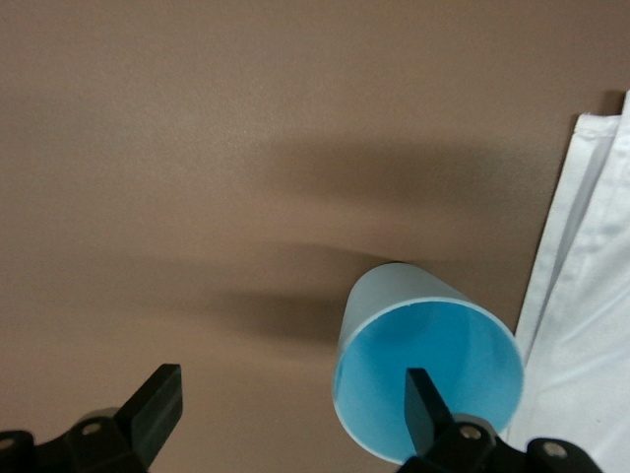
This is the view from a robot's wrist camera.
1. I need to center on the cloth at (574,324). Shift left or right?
Right!
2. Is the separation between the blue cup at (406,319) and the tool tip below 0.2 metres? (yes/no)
Yes.
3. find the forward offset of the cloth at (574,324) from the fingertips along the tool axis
Estimated 6.6 centimetres.
